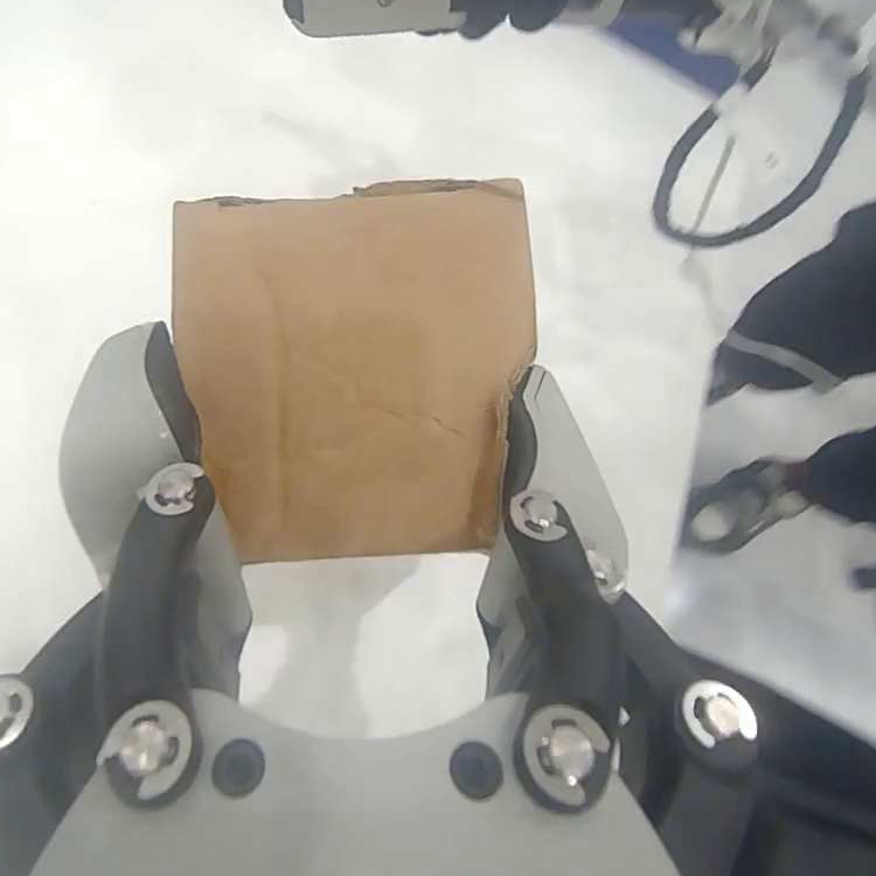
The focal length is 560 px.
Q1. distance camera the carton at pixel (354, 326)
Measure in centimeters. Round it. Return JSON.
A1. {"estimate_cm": 12}

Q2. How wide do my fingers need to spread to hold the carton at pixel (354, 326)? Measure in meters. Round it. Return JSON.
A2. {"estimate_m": 0.08}

